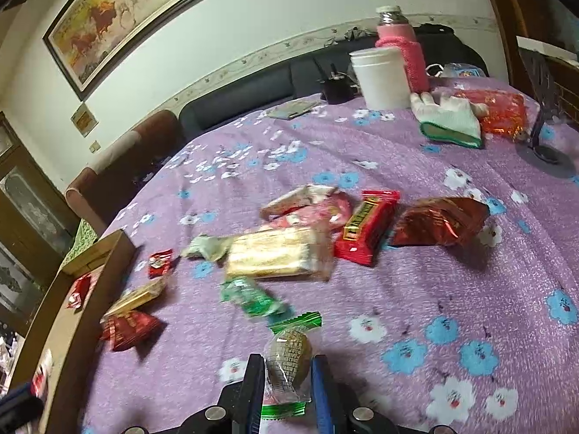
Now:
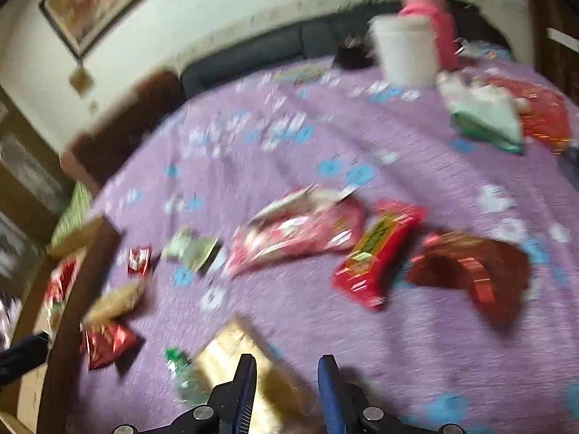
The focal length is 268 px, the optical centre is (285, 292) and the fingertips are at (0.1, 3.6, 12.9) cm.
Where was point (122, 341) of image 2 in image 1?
[145, 324]
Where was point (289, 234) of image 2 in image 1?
[293, 223]
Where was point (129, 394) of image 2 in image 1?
[149, 375]
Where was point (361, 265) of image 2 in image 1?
[352, 234]
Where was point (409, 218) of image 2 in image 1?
[388, 198]
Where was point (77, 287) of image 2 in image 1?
[95, 293]
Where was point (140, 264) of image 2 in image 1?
[162, 263]
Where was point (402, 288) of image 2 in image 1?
[388, 249]
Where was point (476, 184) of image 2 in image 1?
[442, 171]
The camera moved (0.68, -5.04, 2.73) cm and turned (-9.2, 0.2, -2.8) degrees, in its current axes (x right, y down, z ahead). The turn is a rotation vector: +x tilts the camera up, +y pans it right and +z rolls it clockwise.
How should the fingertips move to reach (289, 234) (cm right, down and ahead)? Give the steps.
Same point in image 1: (293, 223)
Lens distortion: small
With the camera's turn undone = (293, 223) rotated by (9.2, -0.2, 2.8) degrees = (297, 175)
Parallax in y = 175 - 234 = -59 px
Pixels from centre = 175 - 292 = -117 px
Depth = (focal length * move down - pixels from centre * move ahead) / parallax = (268 * (-5.04) - (-117) * 2.73) / (-59) = (-1350.72 - (-319.41)) / (-59) = -1031.31 / (-59) = 17.5 cm
Right of the camera = (x - centre x) * depth / focal length = (289 - 285) * 17.5 / 268 = 0.3 cm
Down from the camera = (y - centre y) * depth / focal length = (234 - 292) * 17.5 / 268 = -3.8 cm
Offset = (right, down, depth) - fingertips = (0.3, -3.8, 17.5) - (0.1, 3.6, 12.9) = (0.2, -7.4, 4.6) cm
Is that point where the fingertips would close? no
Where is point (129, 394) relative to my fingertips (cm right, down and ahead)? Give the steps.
Same point in image 1: (149, 375)
Lens distortion: too large to triangulate
Depth ~ 17.1 cm
Right of the camera ~ -12.0 cm
Down from the camera ~ 7.9 cm
Offset = (right, down, depth) - fingertips = (-12.0, 7.9, 17.1) - (0.1, 3.6, 12.9) = (-12.1, 4.3, 4.2) cm
Is that point where the fingertips would close? no
